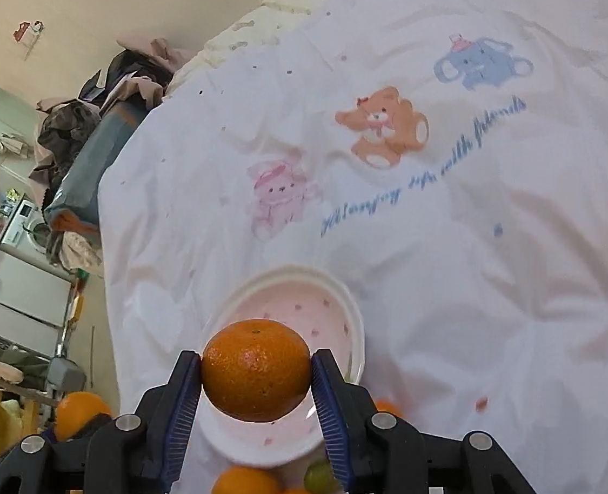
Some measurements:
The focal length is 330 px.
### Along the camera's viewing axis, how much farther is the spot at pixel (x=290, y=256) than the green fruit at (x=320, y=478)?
approx. 160 mm

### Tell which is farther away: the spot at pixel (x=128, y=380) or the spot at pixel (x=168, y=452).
the spot at pixel (x=128, y=380)

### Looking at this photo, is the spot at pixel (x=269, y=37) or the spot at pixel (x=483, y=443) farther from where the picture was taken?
the spot at pixel (x=269, y=37)

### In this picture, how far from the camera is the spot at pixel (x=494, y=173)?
approx. 256 mm

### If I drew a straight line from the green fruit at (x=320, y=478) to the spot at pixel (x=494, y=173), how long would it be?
approx. 290 mm

